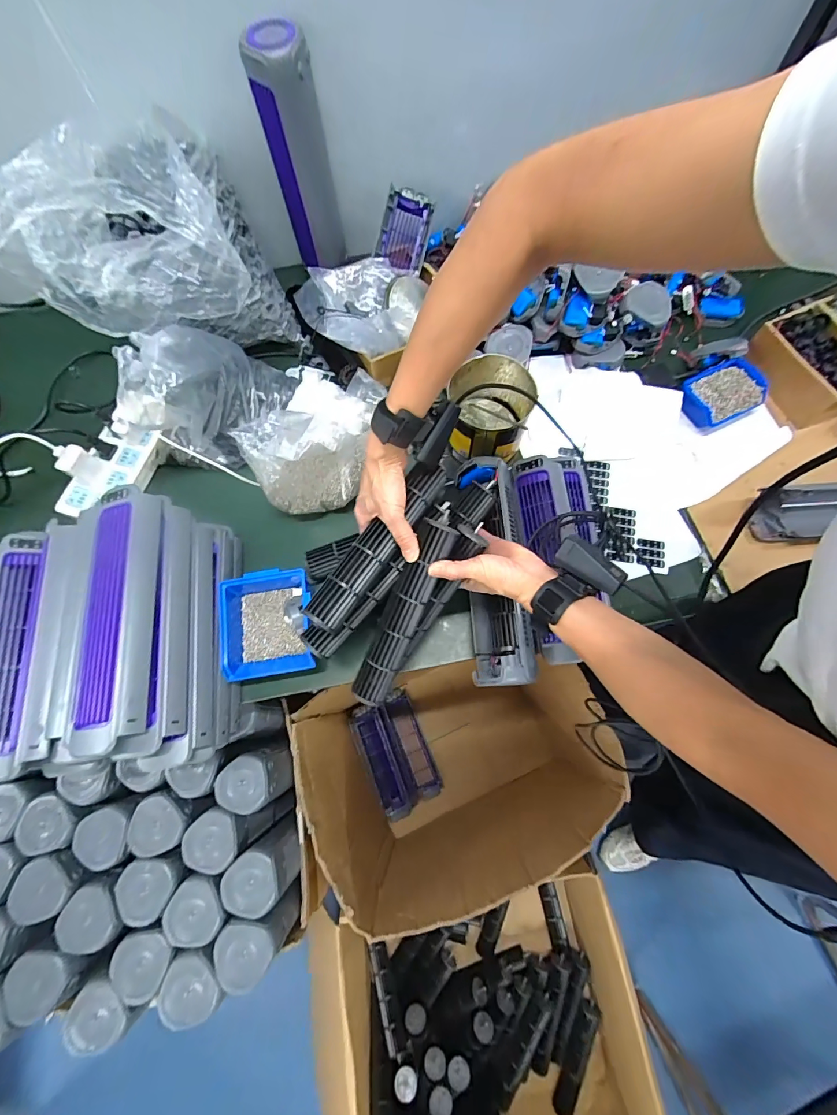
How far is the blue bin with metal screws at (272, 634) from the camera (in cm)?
56.4
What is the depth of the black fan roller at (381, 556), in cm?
46.7
